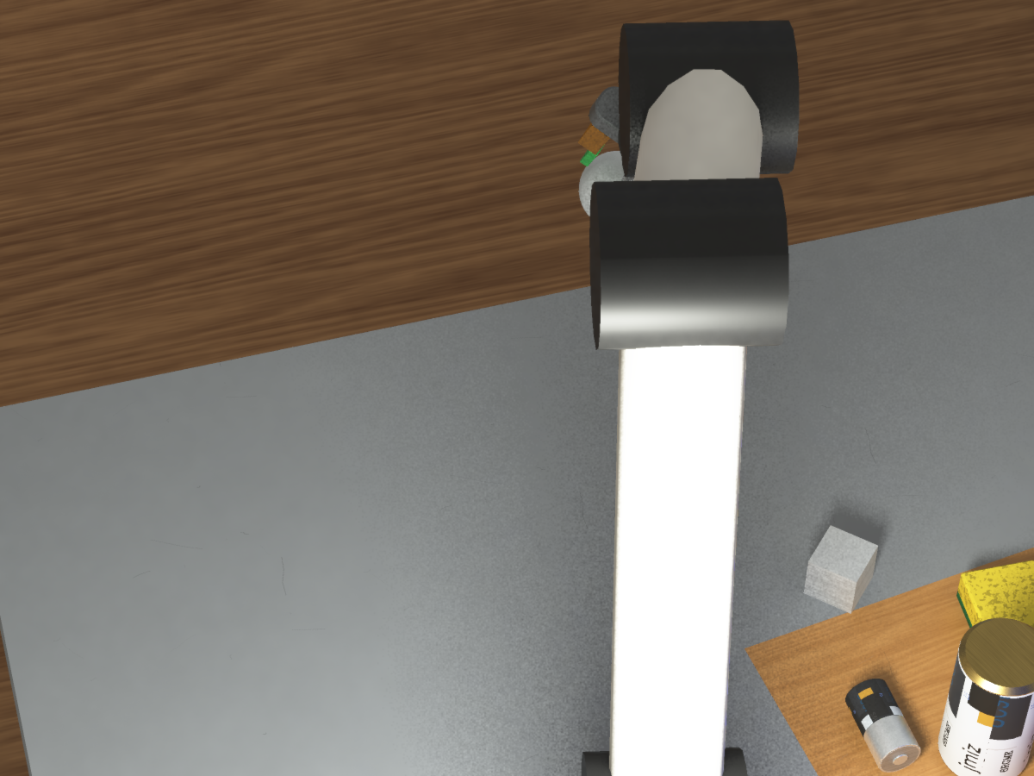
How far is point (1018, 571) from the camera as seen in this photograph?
2.040 meters

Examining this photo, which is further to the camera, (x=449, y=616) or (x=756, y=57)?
(x=449, y=616)

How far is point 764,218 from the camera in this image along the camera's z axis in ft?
4.693

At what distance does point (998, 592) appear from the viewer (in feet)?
6.649

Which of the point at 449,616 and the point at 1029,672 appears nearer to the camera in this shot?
the point at 1029,672

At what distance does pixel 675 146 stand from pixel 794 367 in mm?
721

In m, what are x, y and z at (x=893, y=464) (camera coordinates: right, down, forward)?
(0.299, 0.061, 2.145)

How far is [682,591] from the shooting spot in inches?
61.20

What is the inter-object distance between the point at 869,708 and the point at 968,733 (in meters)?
0.080

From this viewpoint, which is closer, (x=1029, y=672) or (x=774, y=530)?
(x=1029, y=672)

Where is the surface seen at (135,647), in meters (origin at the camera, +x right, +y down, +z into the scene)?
(-0.286, 0.194, 2.022)

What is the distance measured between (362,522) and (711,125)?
667 millimetres

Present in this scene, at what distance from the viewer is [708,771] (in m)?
1.646

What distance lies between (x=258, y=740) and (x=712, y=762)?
0.447 metres

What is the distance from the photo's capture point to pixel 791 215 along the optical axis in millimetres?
3177

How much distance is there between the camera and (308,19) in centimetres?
339.7

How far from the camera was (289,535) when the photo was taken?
82.37 inches
